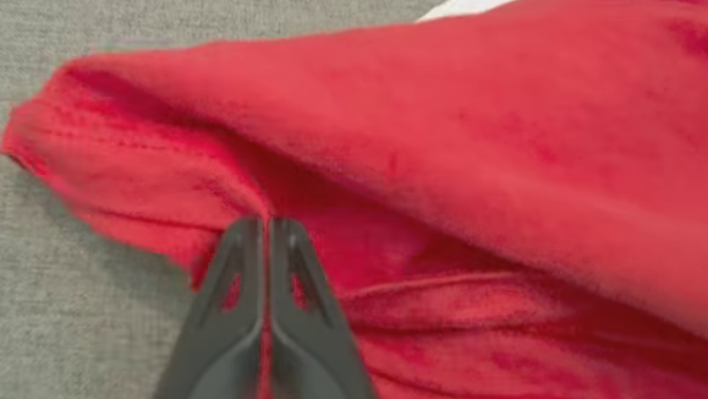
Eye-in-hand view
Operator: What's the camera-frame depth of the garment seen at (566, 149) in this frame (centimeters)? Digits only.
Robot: 12.0
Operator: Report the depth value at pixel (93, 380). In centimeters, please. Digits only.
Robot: 11.2
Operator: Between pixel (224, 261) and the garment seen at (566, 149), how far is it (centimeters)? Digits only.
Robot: 6.8
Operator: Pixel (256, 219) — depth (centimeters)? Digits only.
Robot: 9.9
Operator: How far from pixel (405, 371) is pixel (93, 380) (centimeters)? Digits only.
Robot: 6.1
